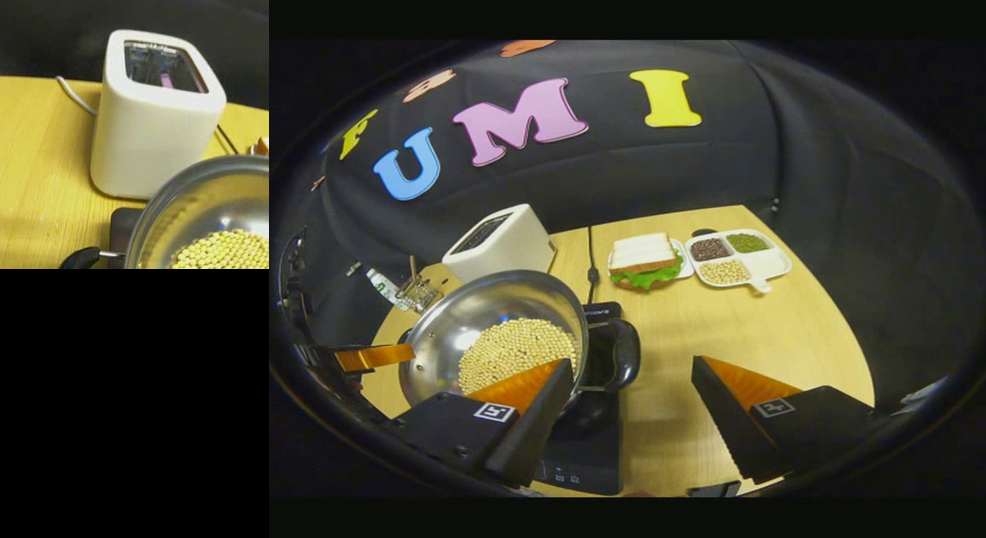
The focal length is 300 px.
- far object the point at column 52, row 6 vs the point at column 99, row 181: the point at column 52, row 6
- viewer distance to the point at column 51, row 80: 60 centimeters
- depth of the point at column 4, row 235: 29 centimeters
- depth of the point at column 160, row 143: 30 centimeters
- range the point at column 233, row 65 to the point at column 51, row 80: 44 centimeters
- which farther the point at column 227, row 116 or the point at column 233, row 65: the point at column 233, row 65
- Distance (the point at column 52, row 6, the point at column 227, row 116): 46 centimeters
